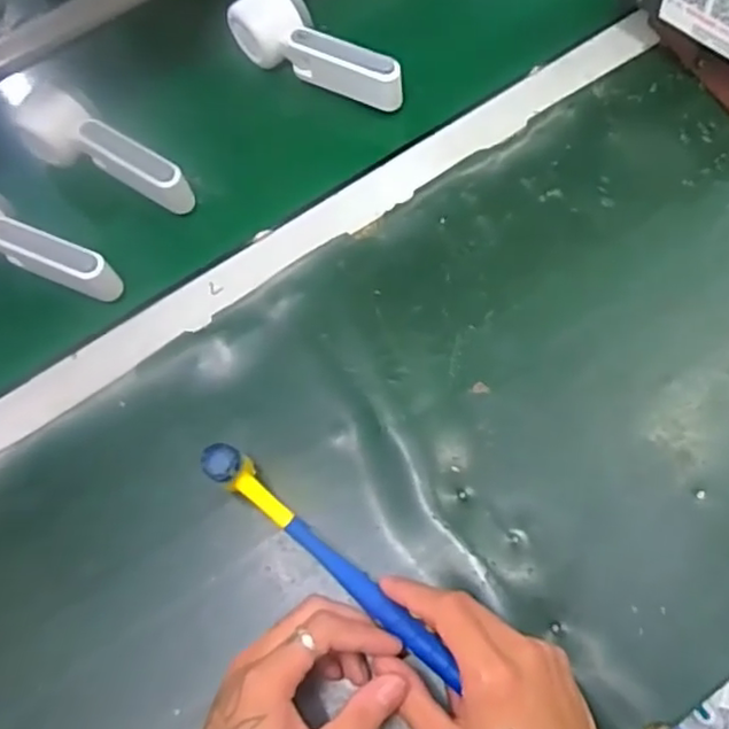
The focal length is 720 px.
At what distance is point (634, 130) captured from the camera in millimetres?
570

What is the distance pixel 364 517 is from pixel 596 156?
0.335 meters

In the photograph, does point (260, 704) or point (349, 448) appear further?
point (349, 448)

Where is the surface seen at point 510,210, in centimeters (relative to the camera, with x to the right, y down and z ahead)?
(11.5, -11.9, 55.5)

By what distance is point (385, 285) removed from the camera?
0.540 m

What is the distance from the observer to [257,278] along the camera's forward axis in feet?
1.814

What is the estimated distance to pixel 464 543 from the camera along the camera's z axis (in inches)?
18.34

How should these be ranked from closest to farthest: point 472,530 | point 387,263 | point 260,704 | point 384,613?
point 260,704
point 384,613
point 472,530
point 387,263

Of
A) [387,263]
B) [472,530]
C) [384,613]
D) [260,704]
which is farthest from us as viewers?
[387,263]

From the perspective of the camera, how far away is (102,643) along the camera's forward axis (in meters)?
0.463

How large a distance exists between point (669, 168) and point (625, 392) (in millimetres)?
194

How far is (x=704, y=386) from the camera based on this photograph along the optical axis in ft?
1.599

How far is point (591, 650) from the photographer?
441 millimetres

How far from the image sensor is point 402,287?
538 mm

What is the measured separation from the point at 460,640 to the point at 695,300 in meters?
0.304

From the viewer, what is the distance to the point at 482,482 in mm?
480

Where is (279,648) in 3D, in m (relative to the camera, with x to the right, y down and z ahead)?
(-0.045, 0.154, 0.393)

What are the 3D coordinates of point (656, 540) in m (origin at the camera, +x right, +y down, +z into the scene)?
(0.194, 0.116, 0.463)

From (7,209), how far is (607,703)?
55.7 centimetres

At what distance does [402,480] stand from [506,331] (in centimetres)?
13.4

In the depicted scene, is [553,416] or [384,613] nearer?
[384,613]

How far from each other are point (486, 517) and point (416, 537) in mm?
48

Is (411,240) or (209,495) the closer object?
(209,495)
